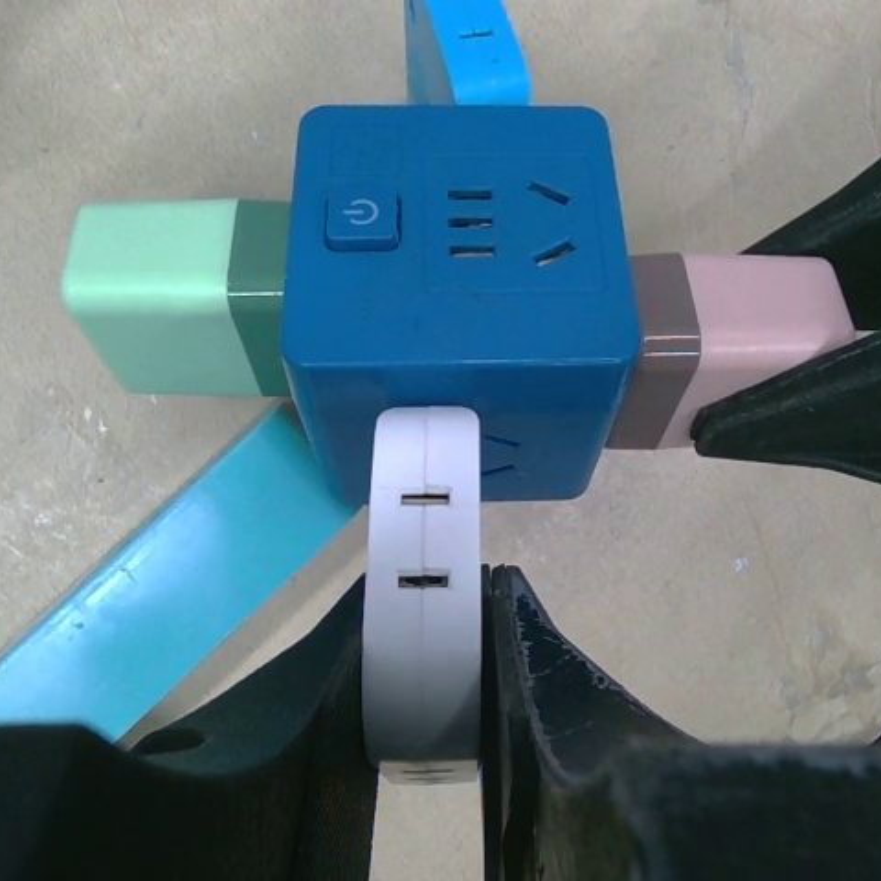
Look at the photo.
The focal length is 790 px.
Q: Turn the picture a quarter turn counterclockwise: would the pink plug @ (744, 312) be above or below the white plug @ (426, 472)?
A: above
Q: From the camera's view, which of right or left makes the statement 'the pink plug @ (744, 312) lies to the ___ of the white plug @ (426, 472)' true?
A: right
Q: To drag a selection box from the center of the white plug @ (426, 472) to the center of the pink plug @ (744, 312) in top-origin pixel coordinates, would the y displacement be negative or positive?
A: negative
